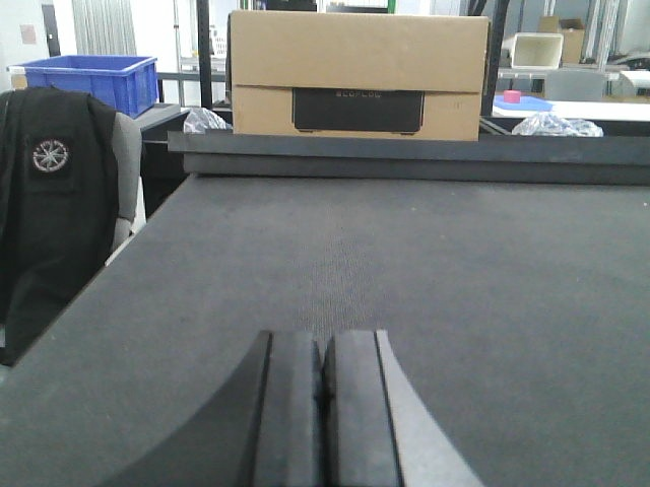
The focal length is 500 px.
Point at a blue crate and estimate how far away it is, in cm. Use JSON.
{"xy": [123, 81], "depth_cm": 136.5}
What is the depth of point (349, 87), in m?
0.892
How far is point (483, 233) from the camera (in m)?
0.696
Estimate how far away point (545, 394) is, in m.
0.389
